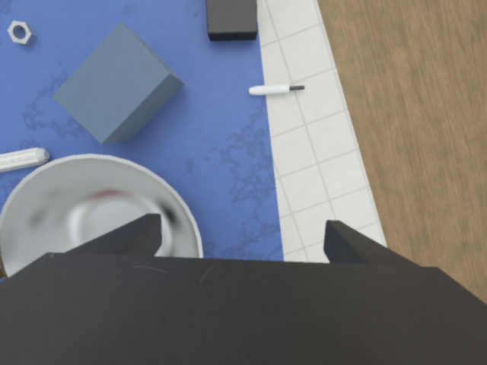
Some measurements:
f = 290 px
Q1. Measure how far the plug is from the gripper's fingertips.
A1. 151 mm

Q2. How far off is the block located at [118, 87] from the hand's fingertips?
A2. 136 mm

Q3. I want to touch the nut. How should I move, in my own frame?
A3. 188 mm left, 125 mm up and 123 mm forward

